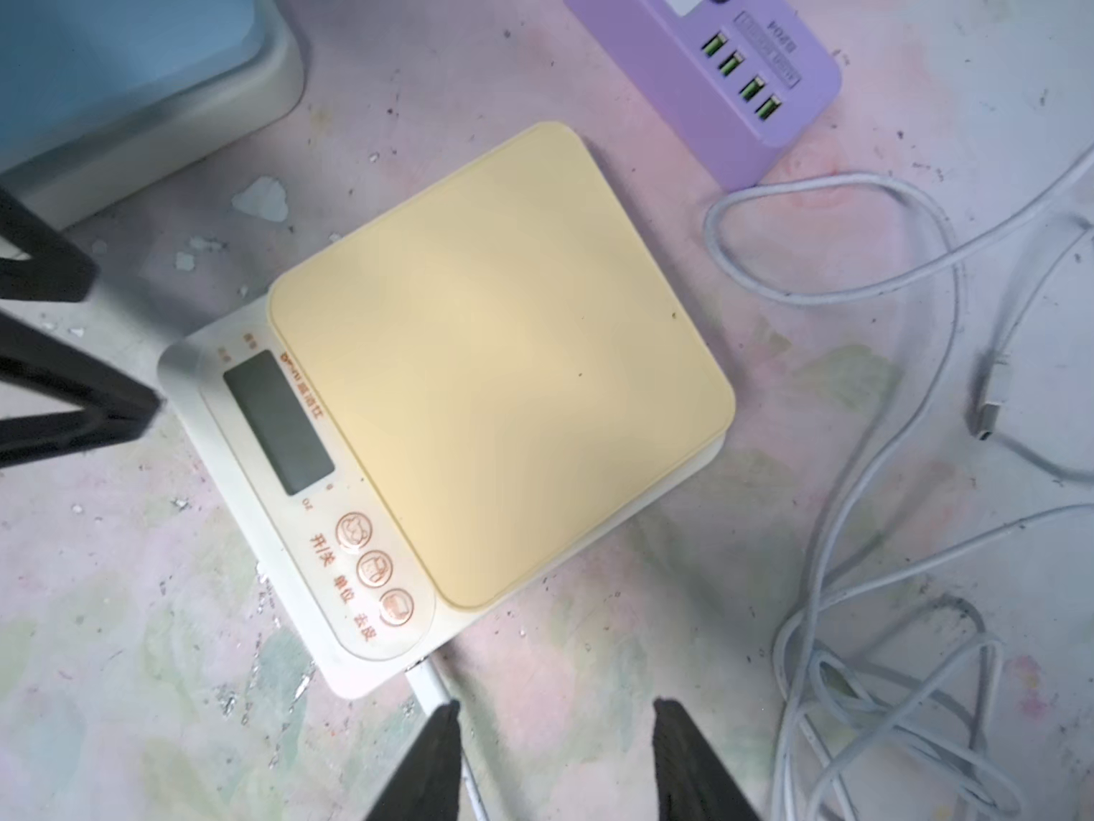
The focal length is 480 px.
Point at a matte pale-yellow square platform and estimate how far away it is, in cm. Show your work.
Pixel: (498, 364)
Opposite edges: (244, 531), (665, 277)
Size in the image = sqrt((665 - 244)**2 + (531 - 277)**2) = 492 px
True size ~ 17.3 cm
Depth = focal length * true size / size in the image = 480 * 17.3 / 492 = 16.9 cm
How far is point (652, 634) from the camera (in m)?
0.204
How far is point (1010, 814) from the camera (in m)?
0.217
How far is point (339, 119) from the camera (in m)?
0.202
